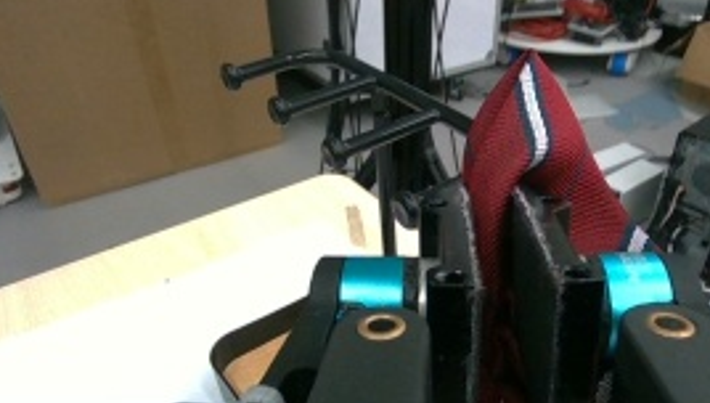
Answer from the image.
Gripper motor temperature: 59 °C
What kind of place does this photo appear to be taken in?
It looks like an indoor workshop or lab with a grey floor.
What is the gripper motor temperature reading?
59 °C
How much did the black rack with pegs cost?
The photo can't tell.
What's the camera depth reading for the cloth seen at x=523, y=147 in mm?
100
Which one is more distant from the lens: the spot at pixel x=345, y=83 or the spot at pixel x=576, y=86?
spot at pixel x=576, y=86
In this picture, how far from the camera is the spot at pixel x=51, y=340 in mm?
401
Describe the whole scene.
A black gripper with shiny teal parts is holding a dark red fabric item with a striped edge. Behind it are a black rack with pegs and a pale wooden-edged table. A large cardboard box and assorted equipment stand in the background.
